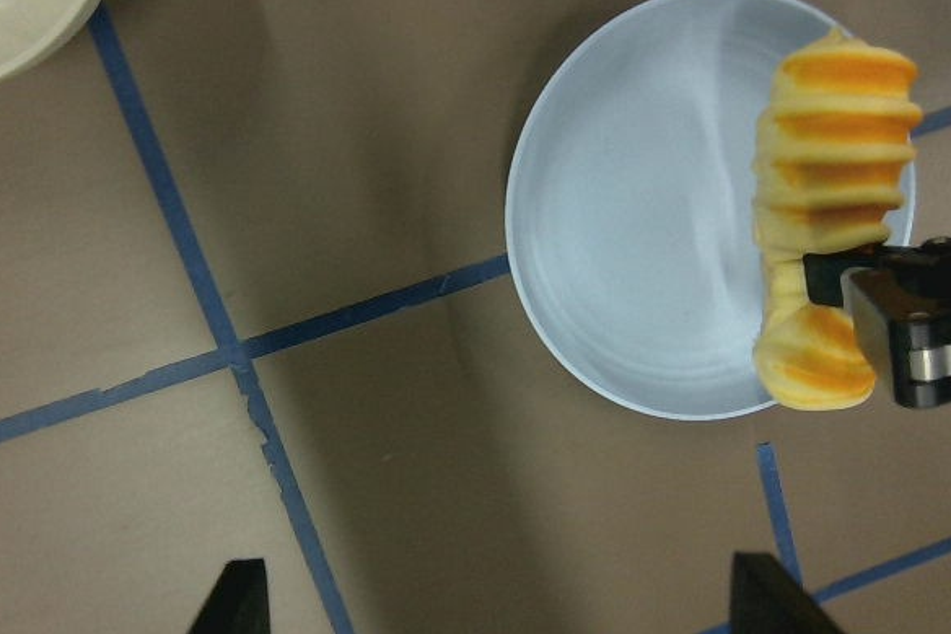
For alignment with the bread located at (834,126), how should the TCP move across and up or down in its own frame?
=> 133 mm right / 107 mm up
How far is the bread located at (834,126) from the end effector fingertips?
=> 215 mm
